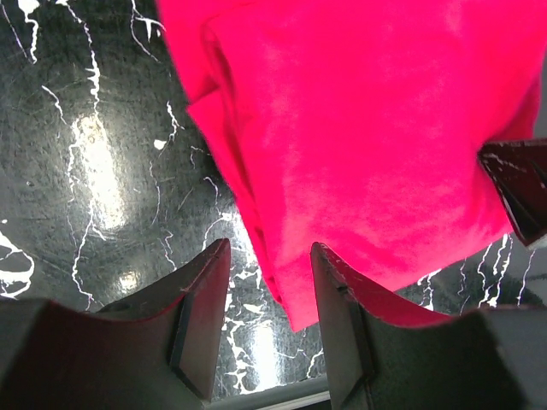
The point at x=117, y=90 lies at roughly 17.0 cm from the camera.
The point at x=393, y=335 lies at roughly 5.1 cm from the camera.
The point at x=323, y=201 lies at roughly 18.1 cm from the camera.
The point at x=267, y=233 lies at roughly 18.0 cm from the camera.
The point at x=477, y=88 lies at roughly 19.8 cm from the camera.
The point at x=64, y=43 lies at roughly 15.9 cm from the camera.
